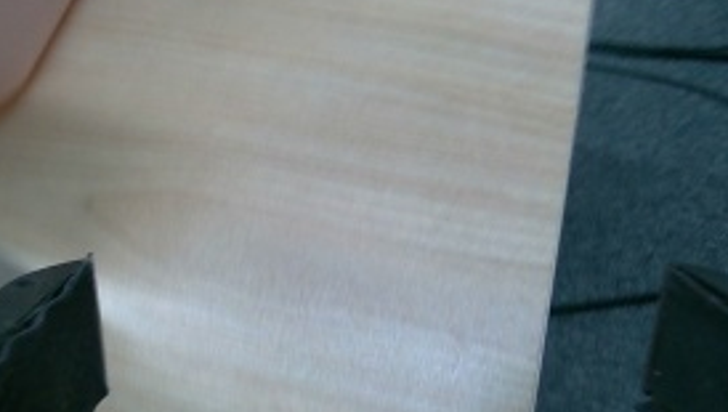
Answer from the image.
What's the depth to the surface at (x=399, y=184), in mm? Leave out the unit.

150

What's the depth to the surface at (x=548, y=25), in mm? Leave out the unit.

172

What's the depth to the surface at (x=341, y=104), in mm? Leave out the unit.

161

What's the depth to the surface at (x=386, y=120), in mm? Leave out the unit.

158

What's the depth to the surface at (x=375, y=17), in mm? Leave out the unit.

174

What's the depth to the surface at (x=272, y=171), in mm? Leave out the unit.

152

